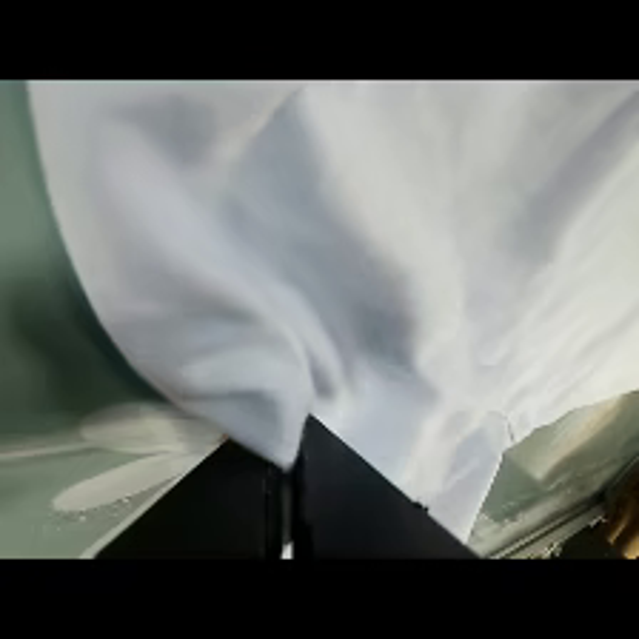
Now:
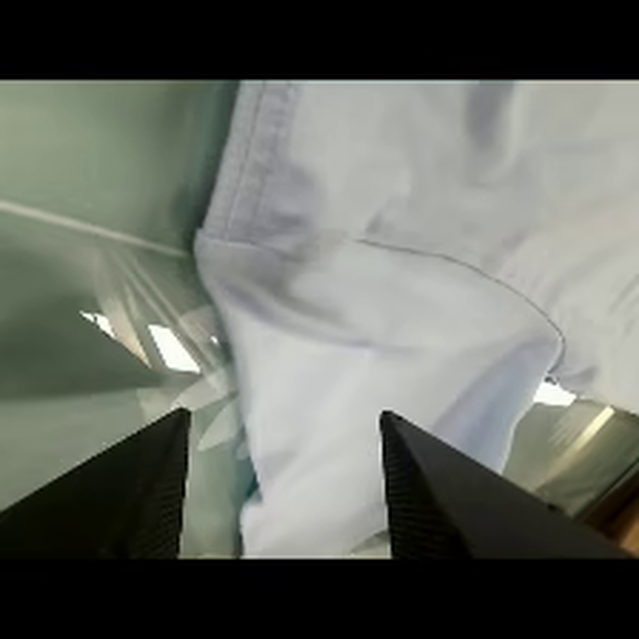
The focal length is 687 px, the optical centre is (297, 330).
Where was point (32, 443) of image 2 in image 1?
out of view
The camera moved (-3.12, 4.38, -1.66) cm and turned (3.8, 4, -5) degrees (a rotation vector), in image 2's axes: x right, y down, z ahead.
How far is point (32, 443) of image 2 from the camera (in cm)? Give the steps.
Same point in image 1: out of view, so can't triangulate
Depth ≈ 16.5 cm
